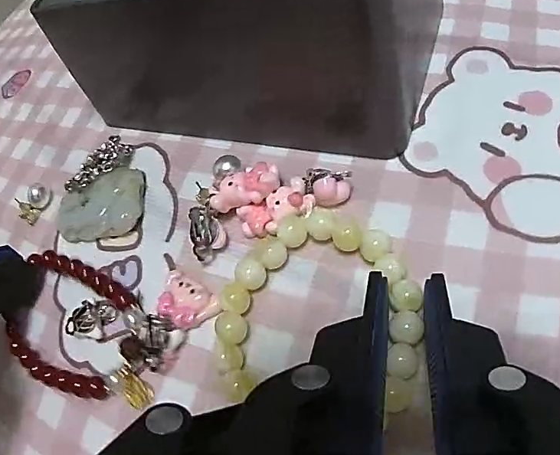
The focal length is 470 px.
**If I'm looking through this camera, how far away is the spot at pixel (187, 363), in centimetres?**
14.2

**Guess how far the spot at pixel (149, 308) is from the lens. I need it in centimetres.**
15.6

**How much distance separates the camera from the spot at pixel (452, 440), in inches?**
2.8

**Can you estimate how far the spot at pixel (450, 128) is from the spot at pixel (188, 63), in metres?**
0.092

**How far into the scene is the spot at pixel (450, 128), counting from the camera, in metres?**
0.154

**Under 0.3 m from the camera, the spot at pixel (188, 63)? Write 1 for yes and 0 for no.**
1

